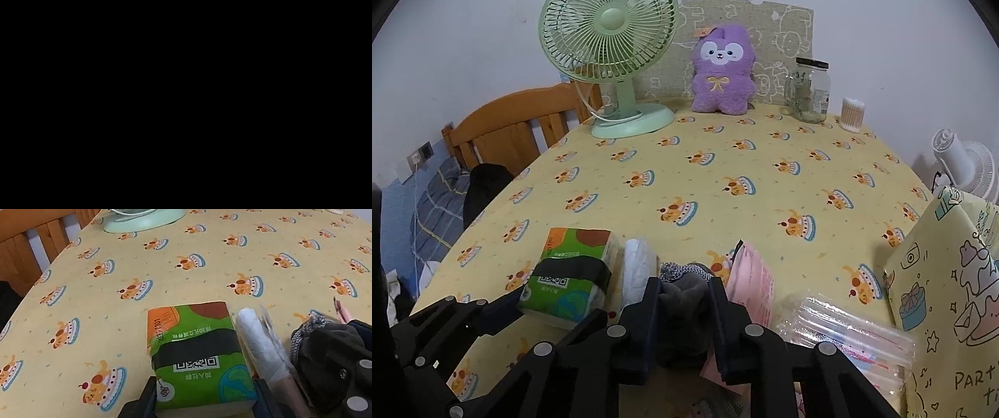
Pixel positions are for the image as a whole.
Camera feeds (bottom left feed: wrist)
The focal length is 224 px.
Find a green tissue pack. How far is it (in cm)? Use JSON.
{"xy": [199, 357], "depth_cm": 11.6}
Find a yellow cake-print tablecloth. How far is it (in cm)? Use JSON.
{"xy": [239, 259], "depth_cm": 26.5}
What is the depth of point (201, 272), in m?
0.248
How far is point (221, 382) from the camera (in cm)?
10.7
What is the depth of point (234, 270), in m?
0.249
